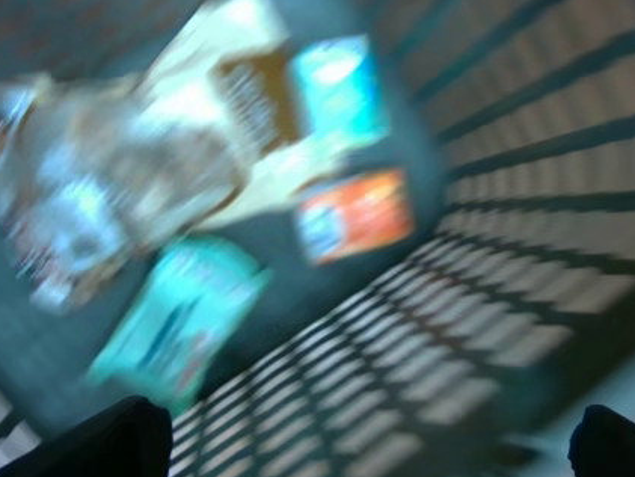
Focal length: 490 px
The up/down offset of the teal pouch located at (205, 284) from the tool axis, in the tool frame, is 9 cm down.
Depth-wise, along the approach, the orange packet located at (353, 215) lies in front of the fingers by 27 cm.
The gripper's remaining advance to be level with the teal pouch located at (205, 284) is 22 cm.
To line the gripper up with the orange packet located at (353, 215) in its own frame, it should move 1 cm to the left and 6 cm down.
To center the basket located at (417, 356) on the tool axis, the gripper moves 2 cm to the right and 8 cm down.
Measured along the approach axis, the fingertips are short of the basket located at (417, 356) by 12 cm.
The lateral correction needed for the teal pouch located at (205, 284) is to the left.
